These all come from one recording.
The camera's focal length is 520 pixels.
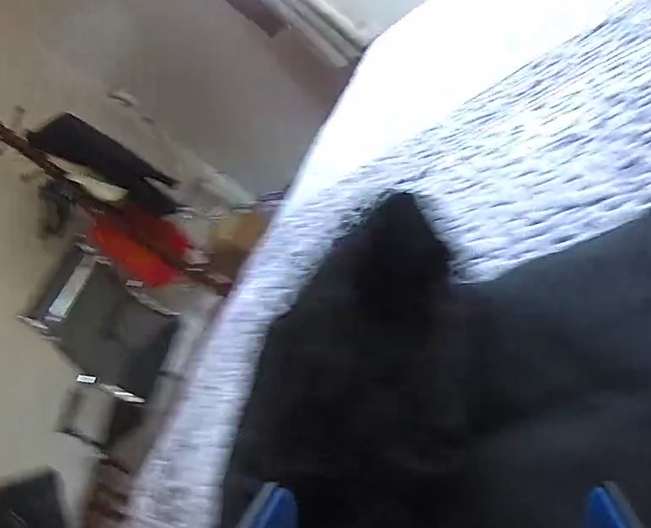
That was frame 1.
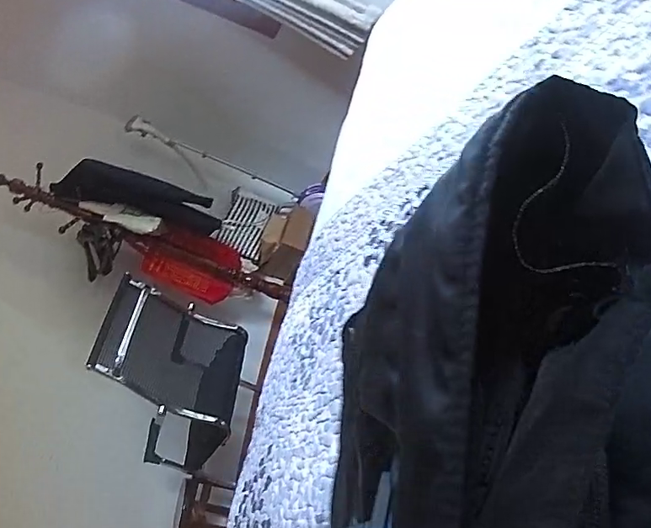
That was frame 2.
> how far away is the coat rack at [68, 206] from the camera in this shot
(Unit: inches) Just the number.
92.4
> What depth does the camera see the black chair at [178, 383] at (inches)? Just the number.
88.9
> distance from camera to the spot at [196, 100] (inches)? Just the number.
111.1
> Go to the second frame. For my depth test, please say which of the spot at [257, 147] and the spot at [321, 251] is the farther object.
spot at [257, 147]
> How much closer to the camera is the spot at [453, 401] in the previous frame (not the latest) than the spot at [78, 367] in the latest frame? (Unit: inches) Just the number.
86.2
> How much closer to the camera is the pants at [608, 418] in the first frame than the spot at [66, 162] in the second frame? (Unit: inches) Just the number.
100.0
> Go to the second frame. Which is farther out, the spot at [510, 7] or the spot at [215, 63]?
spot at [215, 63]
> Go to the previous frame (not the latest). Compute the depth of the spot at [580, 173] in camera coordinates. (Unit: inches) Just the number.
14.1
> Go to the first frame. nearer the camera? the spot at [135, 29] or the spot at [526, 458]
spot at [526, 458]
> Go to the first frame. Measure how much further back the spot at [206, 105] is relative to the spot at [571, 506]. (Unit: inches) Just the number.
106.6
